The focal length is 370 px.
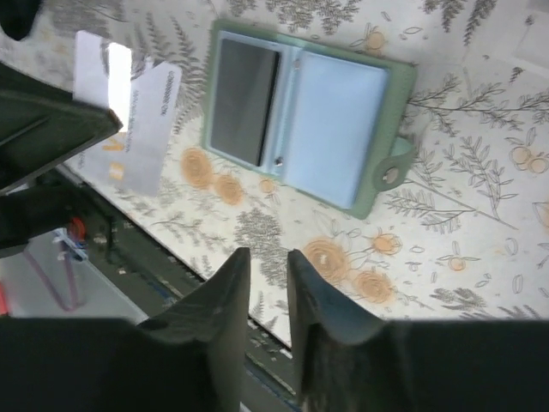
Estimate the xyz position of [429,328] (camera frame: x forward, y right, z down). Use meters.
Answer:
(0.033, 0.014, 0.011)

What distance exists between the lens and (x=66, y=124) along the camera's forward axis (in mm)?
201

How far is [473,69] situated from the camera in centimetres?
20.2

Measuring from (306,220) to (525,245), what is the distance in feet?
0.48

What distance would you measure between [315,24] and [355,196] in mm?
115

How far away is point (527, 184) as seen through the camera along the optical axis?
0.20m

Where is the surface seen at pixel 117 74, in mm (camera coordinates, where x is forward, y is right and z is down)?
(190, -81, -68)

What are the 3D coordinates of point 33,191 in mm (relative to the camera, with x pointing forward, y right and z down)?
(462, -305, -18)

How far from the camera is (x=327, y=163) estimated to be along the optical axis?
255 millimetres

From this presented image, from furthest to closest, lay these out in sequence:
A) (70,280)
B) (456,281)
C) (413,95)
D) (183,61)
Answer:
(70,280), (183,61), (456,281), (413,95)

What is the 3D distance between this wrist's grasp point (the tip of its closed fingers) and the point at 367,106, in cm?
12.5

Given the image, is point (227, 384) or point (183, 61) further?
point (183, 61)

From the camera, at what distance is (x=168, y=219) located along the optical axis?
0.39 meters

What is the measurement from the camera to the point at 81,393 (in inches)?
1.15

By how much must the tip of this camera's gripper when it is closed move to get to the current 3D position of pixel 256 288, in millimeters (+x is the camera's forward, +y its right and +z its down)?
(204, -15, 59)

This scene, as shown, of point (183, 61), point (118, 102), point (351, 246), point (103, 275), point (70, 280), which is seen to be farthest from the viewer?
point (70, 280)

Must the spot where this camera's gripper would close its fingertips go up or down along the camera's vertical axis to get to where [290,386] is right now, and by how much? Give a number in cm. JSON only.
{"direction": "down", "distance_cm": 16.3}

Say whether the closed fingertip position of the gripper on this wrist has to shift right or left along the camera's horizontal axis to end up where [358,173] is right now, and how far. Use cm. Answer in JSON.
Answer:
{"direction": "right", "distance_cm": 5.8}

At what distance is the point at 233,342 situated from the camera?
0.256ft

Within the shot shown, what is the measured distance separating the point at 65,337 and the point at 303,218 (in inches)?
10.54

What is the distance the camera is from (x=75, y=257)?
0.55 m

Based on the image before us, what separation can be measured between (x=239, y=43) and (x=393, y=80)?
0.379 feet

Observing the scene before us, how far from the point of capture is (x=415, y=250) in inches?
9.96

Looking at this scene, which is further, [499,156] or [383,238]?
[383,238]

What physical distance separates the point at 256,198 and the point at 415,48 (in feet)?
0.54

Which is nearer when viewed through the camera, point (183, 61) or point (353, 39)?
point (353, 39)

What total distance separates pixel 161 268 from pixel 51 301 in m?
0.38
